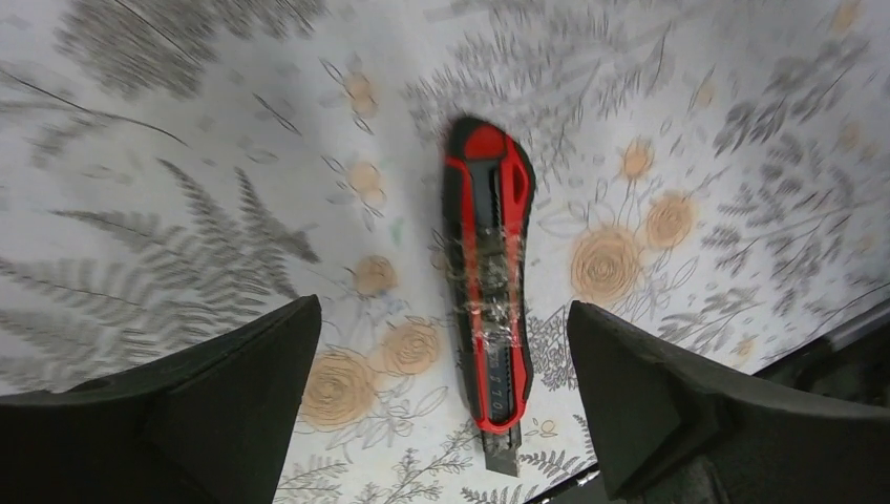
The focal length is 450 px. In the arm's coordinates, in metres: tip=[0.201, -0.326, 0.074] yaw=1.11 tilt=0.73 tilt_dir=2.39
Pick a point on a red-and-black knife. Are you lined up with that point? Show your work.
Red-and-black knife: pixel (489, 173)
Going straight down, the gripper lands at: (408, 274)
Gap right in the picture ≈ 0.031 m
Gap up in the picture ≈ 0.046 m
Picture right, in the arm's axes = (cos(yaw), sin(yaw)) = (cos(1.11), sin(1.11)) = (0.445, 0.896)
Picture up, in the arm's axes = (-sin(yaw), cos(yaw)) = (-0.896, 0.445)
Move = gap right × picture right + gap up × picture up = 0.031 × (0.445, 0.896) + 0.046 × (-0.896, 0.445) = (-0.027, 0.048) m
Goal = tip + move = (0.201, -0.326) + (-0.027, 0.048) = (0.174, -0.278) m
Distance to move = √((-0.027)² + 0.048²) = 0.055 m
Lined up (within 0.02 m)? 0.055 ≥ 0.02, so no
